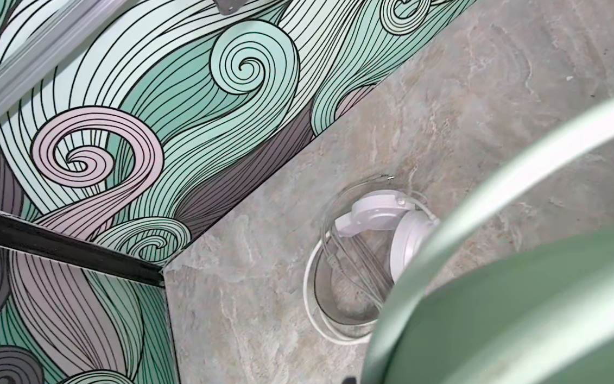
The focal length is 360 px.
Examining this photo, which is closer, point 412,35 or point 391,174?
point 391,174

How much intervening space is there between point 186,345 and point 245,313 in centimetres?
13.4

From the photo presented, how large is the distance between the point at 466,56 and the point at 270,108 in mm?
373

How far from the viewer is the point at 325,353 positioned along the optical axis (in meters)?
0.557

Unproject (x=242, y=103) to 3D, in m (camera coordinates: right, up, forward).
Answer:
(-0.110, 0.148, 0.683)

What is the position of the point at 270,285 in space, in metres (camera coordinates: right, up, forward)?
(-0.059, -0.155, 0.665)

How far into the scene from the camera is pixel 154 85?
0.614 meters

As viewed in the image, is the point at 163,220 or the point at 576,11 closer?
the point at 576,11

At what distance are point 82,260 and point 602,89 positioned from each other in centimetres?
91.9

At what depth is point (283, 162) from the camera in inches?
31.33

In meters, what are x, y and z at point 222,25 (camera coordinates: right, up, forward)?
(-0.124, 0.237, 0.584)

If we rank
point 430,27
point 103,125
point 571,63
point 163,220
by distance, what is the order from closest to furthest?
point 571,63 → point 103,125 → point 430,27 → point 163,220

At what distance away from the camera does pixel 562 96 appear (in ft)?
1.630

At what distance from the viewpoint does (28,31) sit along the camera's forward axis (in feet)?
1.692

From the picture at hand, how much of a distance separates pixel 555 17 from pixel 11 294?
955mm

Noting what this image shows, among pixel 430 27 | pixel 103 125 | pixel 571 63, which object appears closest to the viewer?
pixel 571 63

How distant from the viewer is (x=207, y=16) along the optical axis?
22.42 inches

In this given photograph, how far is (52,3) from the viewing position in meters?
0.502

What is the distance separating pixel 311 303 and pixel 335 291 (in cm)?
4.3

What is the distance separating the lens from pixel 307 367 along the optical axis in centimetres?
56.6

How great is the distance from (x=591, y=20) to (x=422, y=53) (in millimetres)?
285

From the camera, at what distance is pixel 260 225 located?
73.7cm

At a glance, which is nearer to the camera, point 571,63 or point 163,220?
point 571,63
